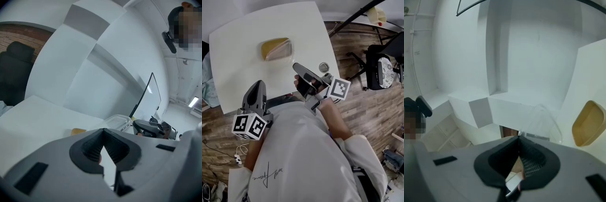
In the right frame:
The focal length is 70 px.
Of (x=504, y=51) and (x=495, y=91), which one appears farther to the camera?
(x=495, y=91)

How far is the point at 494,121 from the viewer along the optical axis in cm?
91.5

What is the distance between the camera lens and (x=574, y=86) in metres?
0.299

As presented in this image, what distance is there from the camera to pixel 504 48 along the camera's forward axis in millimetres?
620

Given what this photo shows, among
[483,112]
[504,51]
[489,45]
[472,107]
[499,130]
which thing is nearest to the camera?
[489,45]

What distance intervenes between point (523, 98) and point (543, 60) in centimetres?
40.7

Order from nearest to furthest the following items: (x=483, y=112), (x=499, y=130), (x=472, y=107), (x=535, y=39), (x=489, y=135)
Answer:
(x=535, y=39) → (x=472, y=107) → (x=483, y=112) → (x=499, y=130) → (x=489, y=135)

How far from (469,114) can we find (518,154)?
0.830 m

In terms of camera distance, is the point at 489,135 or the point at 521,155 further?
the point at 489,135

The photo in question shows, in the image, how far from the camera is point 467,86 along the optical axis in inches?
34.55

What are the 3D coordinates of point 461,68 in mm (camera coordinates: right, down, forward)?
(-540, -390, 794)

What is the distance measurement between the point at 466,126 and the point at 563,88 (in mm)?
1996

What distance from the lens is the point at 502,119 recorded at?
81.8 cm

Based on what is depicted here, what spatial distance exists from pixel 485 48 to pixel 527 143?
728 mm

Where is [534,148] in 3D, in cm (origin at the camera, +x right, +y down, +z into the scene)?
(2.9, 4.9, 6.0)

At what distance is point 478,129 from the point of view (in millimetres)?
1380

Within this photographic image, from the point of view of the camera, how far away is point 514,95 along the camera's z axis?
75.0 cm

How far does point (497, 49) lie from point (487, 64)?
208 millimetres

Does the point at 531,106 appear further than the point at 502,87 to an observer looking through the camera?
No

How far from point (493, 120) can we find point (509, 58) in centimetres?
74.9

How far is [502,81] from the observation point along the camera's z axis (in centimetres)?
79.9

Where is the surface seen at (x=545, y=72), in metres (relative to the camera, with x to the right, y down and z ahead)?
(0.365, -0.264, 0.553)

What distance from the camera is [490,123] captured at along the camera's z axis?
0.928 m
